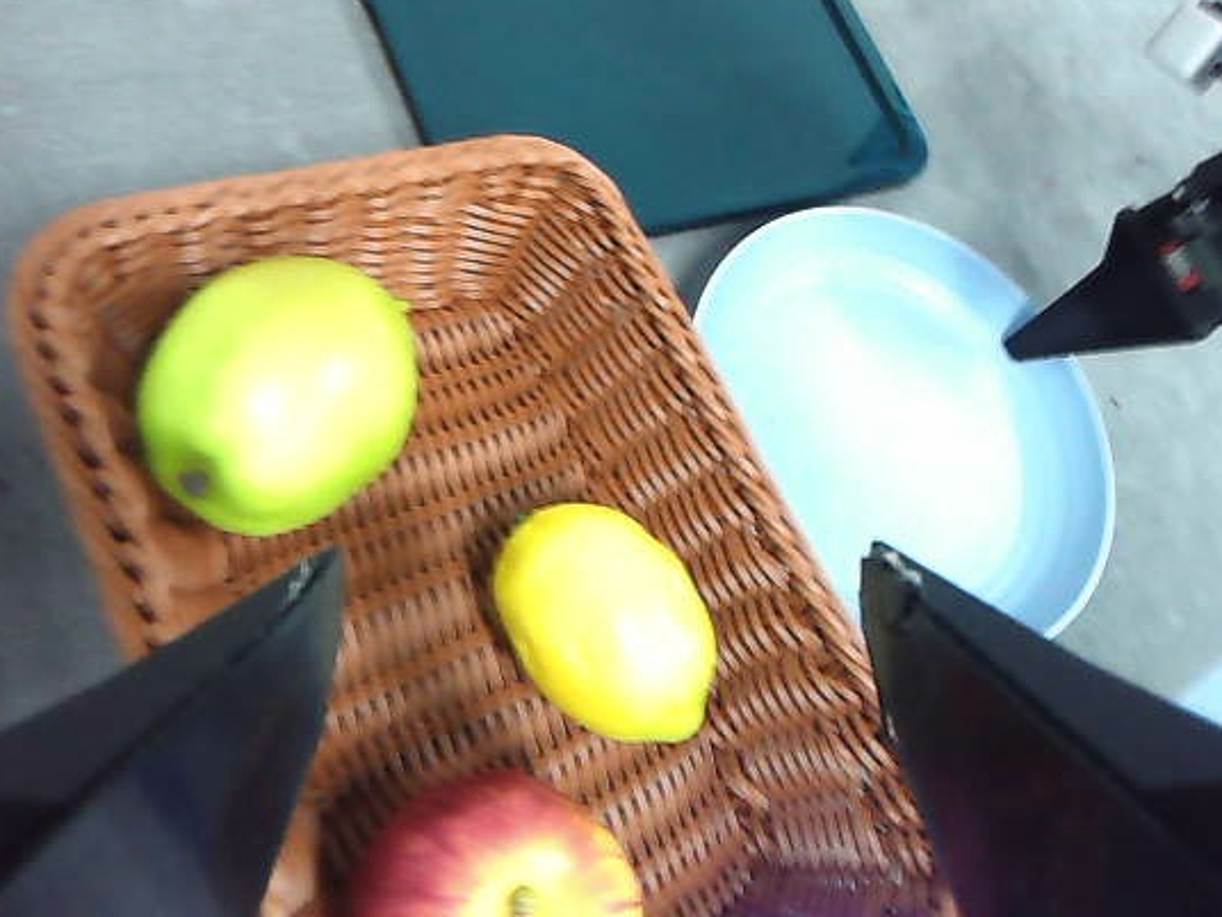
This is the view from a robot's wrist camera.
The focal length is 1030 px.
### Looking at the lemon near 605,619, how wide is it?
Approximately 58 millimeters

### What's the depth to the lemon near 605,619?
Approximately 300 millimeters

### Now determine: the red-yellow apple near 498,849 or the brown wicker basket near 541,254, which is farther from the camera?
The brown wicker basket

### farther from camera: the green apple near 277,391 or the flat black tray near 634,62?
The flat black tray

